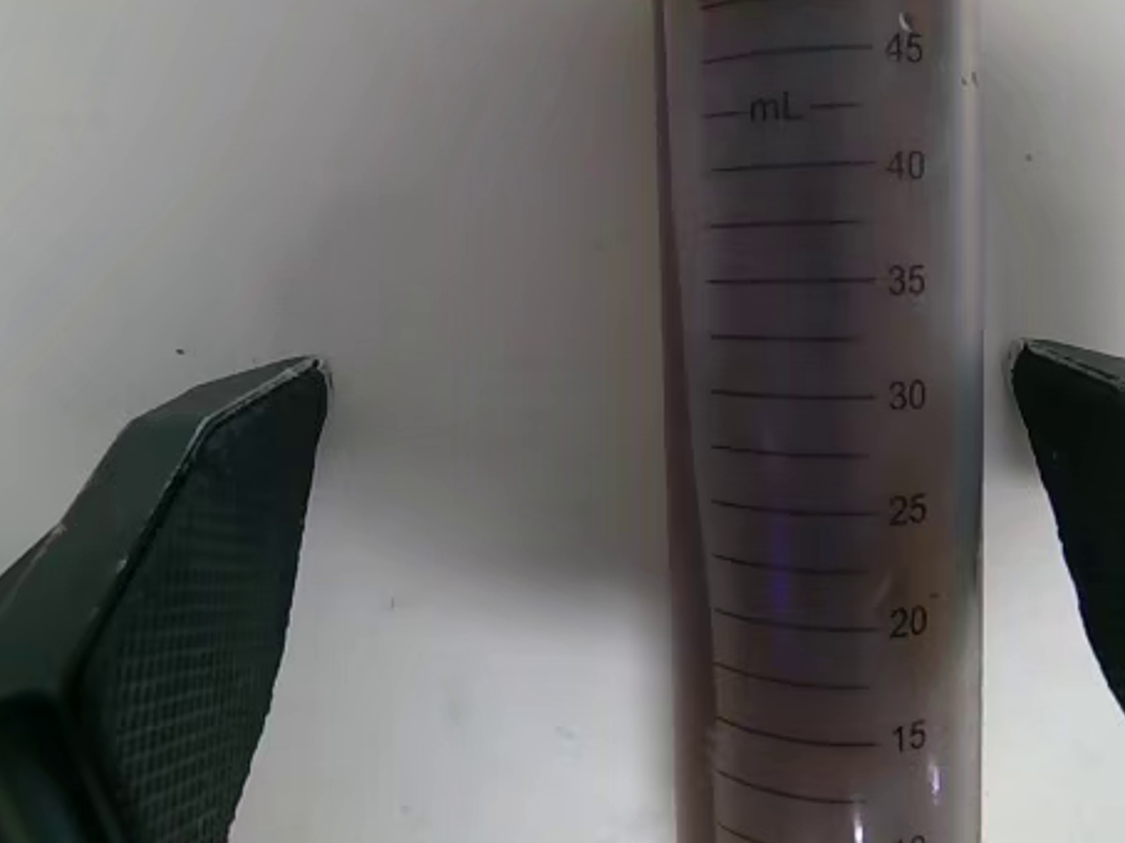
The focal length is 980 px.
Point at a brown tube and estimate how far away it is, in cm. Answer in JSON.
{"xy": [828, 442], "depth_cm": 8.0}
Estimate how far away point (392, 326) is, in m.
0.102
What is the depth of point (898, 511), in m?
0.080
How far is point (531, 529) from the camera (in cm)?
10.3
